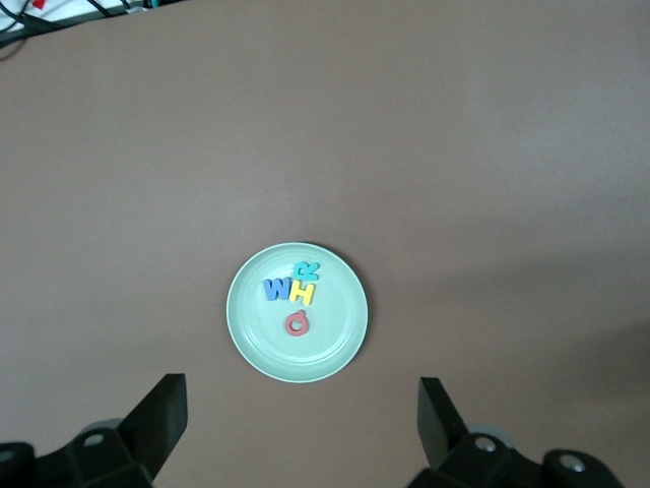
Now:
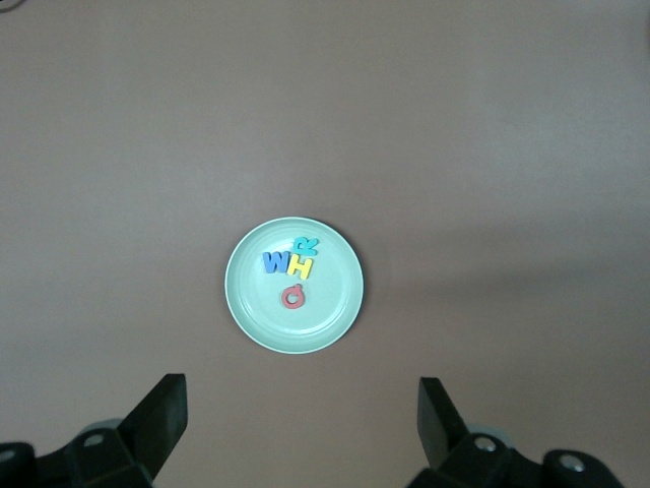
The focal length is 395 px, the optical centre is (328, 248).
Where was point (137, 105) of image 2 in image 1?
[131, 139]
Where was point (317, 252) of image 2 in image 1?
[318, 277]
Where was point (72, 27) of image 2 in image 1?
[65, 69]
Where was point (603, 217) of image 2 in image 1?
[622, 221]
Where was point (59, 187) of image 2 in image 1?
[60, 226]
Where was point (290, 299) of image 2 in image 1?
[294, 326]
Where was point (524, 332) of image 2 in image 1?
[543, 349]
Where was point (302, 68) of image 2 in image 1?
[291, 90]
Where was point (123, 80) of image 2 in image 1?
[116, 116]
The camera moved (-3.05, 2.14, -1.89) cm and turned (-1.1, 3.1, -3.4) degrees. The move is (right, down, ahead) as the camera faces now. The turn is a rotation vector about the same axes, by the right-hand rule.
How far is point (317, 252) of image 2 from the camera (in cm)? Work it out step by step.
Same point in image 1: (318, 277)
Lens distortion: small
Corrected for the turn = (318, 277) rotated by (1.1, -3.1, 3.4) degrees = (295, 268)
Disparity in x = 295 − 317 = -22 px
Pixels from centre = 295 − 328 = -33 px
Depth = (focal length × move right − pixels from centre × move ahead) / disparity = (395 × (-3.05) − (-33) × (-1.89)) / (-22) = (-1204.75 − 62.37) / (-22) = -1267.12 / (-22) = 57.6 cm
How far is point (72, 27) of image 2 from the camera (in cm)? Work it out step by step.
Same point in image 1: (65, 69)
Lens distortion: small
Corrected for the turn = (65, 69) rotated by (1.1, -3.1, 3.4) degrees = (42, 36)
Disparity in x = 42 − 72 = -30 px
Pixels from centre = 42 − 328 = -286 px
Depth = (focal length × move right − pixels from centre × move ahead) / disparity = (395 × (-3.05) − (-286) × (-1.89)) / (-30) = (-1204.75 − 540.54) / (-30) = -1745.29 / (-30) = 58.2 cm
